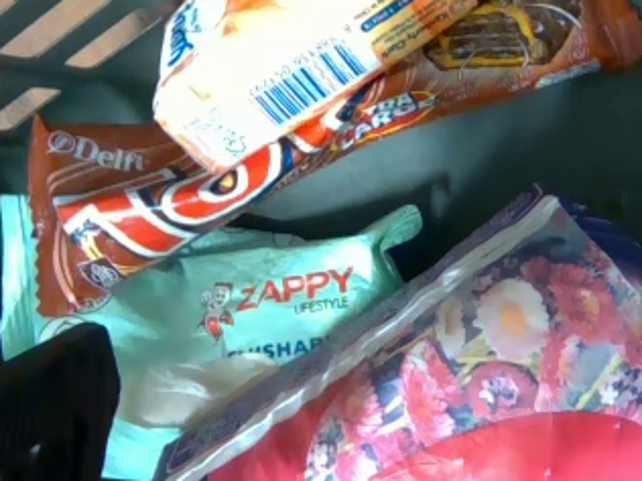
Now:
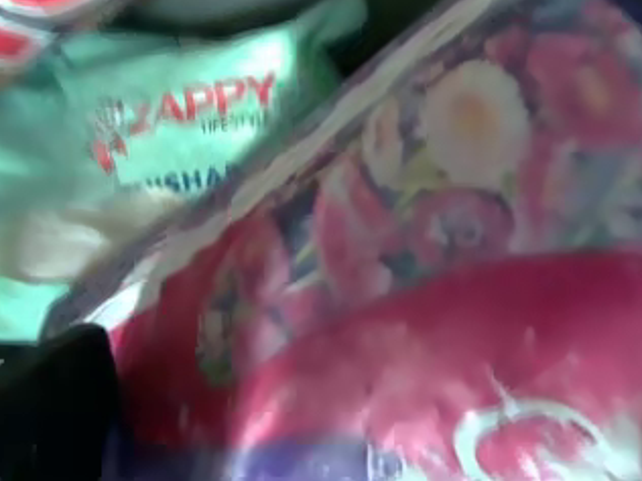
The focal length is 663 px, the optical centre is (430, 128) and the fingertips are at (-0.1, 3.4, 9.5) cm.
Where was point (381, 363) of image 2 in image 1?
out of view
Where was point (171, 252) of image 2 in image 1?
[285, 402]
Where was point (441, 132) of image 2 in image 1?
[491, 324]
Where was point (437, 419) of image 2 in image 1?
out of view
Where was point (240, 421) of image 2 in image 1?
out of view
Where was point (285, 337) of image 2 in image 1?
[376, 468]
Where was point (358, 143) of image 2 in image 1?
[433, 327]
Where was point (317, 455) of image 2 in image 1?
out of view
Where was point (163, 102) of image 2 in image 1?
[266, 286]
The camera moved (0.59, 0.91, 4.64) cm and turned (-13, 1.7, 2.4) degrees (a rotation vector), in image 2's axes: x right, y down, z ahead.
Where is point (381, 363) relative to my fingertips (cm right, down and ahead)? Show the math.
In image 1: out of view, so can't triangulate
Depth ≈ 7.9 cm
Right of the camera = (x - centre x) * depth / focal length = (381 - 430) * 7.9 / 663 = -0.6 cm
Down from the camera = (y - centre y) * depth / focal length = (363 - 128) * 7.9 / 663 = 2.8 cm
Offset = (right, down, depth) - fingertips = (-0.6, 2.8, 7.9) - (-0.1, 3.4, 9.5) = (-0.5, -0.6, -1.6) cm
Between the fingers? maybe
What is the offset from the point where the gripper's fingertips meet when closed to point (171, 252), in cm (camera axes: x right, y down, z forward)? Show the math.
In image 1: (285, 402)
Lens distortion: small
With the camera's turn undone = (285, 402) rotated by (13, -1.7, -2.4) degrees = (282, 245)
Shift in x = 282 - 171 = 111 px
Pixels from centre = 282 - 430 = -148 px
Depth = (focal length * move right - pixels from centre * move ahead) / shift = (663 * 0.59 - (-148) * 4.64) / 111 = (391.17 - (-686.72)) / 111 = 1077.89 / 111 = 9.7 cm
Right of the camera = (x - centre x) * depth / focal length = (171 - 430) * 9.7 / 663 = -3.8 cm
Down from the camera = (y - centre y) * depth / focal length = (252 - 128) * 9.7 / 663 = 1.8 cm
Offset = (right, down, depth) - fingertips = (-3.8, 1.8, 9.7) - (-0.1, 3.4, 9.5) = (-3.7, -1.6, 0.2) cm
Between the fingers? maybe
